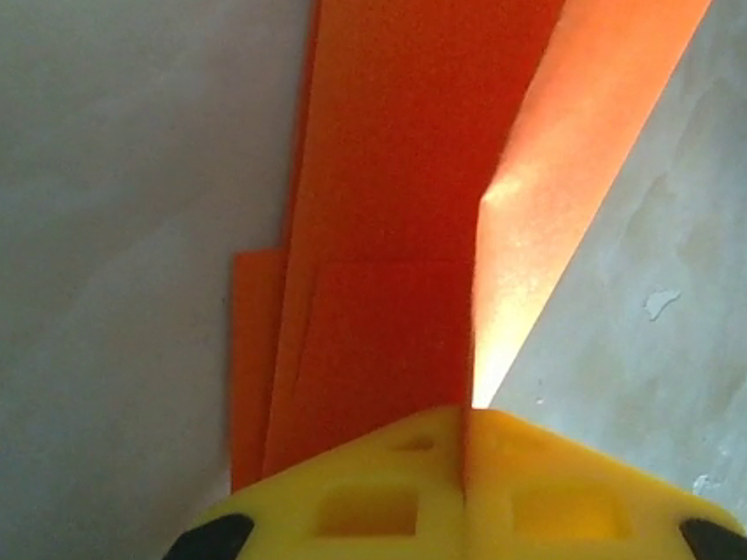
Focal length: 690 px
Q: If I wanted my jaws lined up with the half-folded paper plane @ <437, 28>, how far would I slide sideways in centimetres? Digits only. Positive means right.
A: -0.4
Q: up or down, tool frame, gripper line to the half-folded paper plane @ <437, 28>, how far
Measure in centimetres. Digits only. Count up as positive.
A: +5.3
